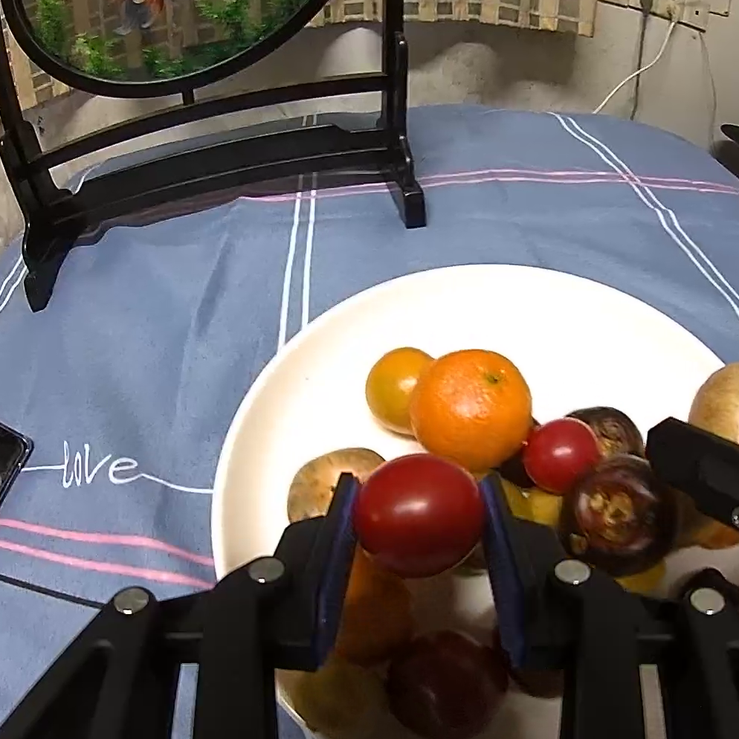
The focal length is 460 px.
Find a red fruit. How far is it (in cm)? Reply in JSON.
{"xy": [418, 508], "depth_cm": 9.8}
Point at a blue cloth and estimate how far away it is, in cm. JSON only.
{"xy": [126, 384], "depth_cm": 22.8}
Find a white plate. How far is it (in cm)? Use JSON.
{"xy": [584, 344], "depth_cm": 23.9}
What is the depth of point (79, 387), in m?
0.226
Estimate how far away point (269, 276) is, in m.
0.298
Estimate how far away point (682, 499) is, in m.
0.126
